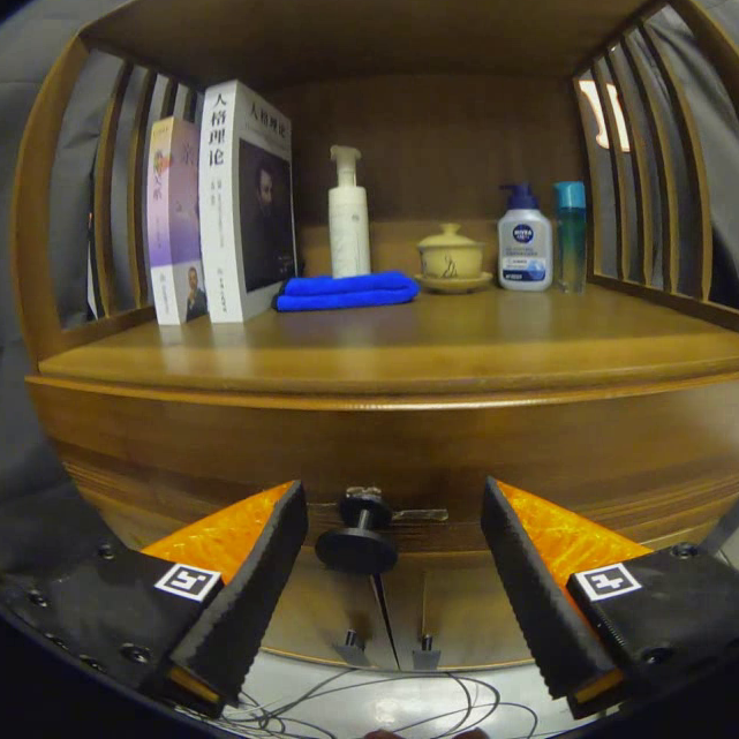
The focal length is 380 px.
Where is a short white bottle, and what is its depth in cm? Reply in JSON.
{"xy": [525, 243], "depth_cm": 37.9}
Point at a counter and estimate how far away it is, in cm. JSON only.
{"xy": [416, 353], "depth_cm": 20.0}
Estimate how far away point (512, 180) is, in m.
0.444
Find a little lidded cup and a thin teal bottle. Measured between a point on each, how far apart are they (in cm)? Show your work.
Little lidded cup: at (451, 255), depth ~ 36.8 cm
Thin teal bottle: at (570, 232), depth ~ 36.2 cm
Offset across the image ~ 13.5 cm
Depth offset = 36.8 - 36.2 = 0.6 cm
Total distance = sqrt(offset across the image**2 + depth offset**2) = sqrt(13.5**2 + 0.6**2) = 13.5 cm
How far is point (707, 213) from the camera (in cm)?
21.1
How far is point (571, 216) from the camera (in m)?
0.355
